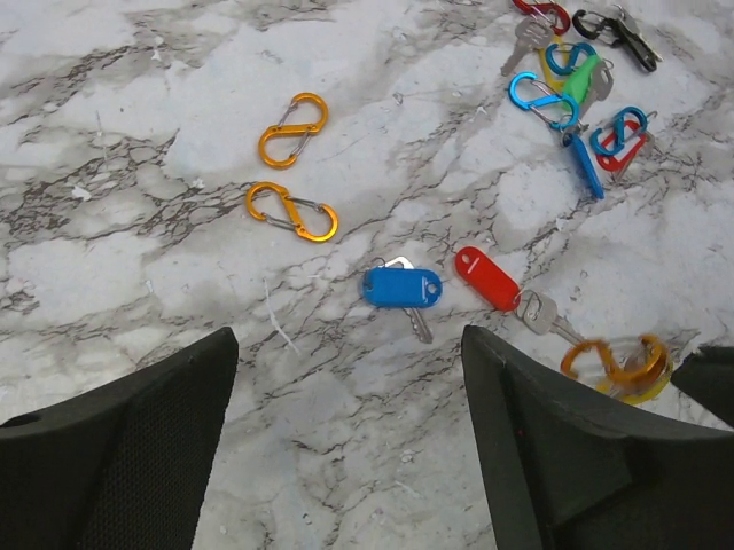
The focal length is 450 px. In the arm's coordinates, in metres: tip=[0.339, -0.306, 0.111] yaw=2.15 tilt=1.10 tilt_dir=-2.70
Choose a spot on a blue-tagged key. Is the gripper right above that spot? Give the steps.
Blue-tagged key: at (388, 287)
Where the gripper would land: (308, 350)
Gap right in the picture ~ 0.043 m
Gap up in the picture ~ 0.034 m
Picture right, in the arm's axes = (cos(yaw), sin(yaw)) = (cos(2.15), sin(2.15)) = (-0.547, 0.837)
Picture up, in the arm's axes = (-sin(yaw), cos(yaw)) = (-0.837, -0.547)
Move = gap right * picture right + gap up * picture up = 0.043 * (-0.547, 0.837) + 0.034 * (-0.837, -0.547) = (-0.052, 0.017) m
New position = tip + move = (0.339, -0.306) + (-0.052, 0.017) = (0.287, -0.289) m
Distance to move = sqrt((-0.052)**2 + 0.017**2) = 0.055 m
Lined up (within 0.02 m)? 0.055 >= 0.02, so no
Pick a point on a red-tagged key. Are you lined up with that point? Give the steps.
Red-tagged key: at (477, 269)
Where the gripper would land: (308, 350)
Gap right in the picture ~ 0.100 m
Gap up in the picture ~ 0.048 m
Picture right, in the arm's axes = (cos(yaw), sin(yaw)) = (cos(2.15), sin(2.15)) = (-0.547, 0.837)
Picture up, in the arm's axes = (-sin(yaw), cos(yaw)) = (-0.837, -0.547)
Move = gap right * picture right + gap up * picture up = 0.100 * (-0.547, 0.837) + 0.048 * (-0.837, -0.547) = (-0.095, 0.057) m
New position = tip + move = (0.339, -0.306) + (-0.095, 0.057) = (0.244, -0.249) m
Distance to move = sqrt((-0.095)**2 + 0.057**2) = 0.111 m
Lined up (within 0.02 m)? 0.111 >= 0.02, so no
